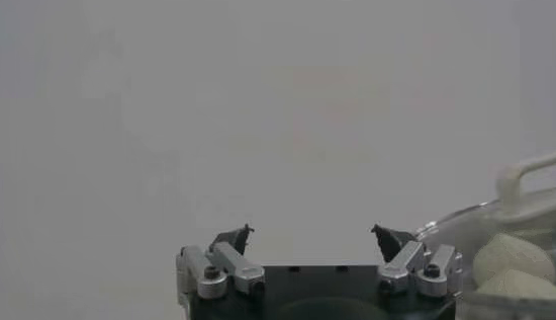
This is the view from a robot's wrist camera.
Q1. How much distance separates the camera from the surface at <404, 210>?
Options: 1961 mm | 317 mm | 1068 mm | 582 mm
A1. 582 mm

Q2. How much distance separates the camera from the surface at <55, 219>?
Options: 282 mm | 147 mm | 543 mm
A2. 543 mm

Q3. How much distance separates the camera from the surface at <247, 293>?
Options: 248 mm | 153 mm
A3. 153 mm

Q4. How much distance separates the camera from the surface at <554, 268>?
Options: 340 mm | 584 mm | 197 mm
A4. 340 mm

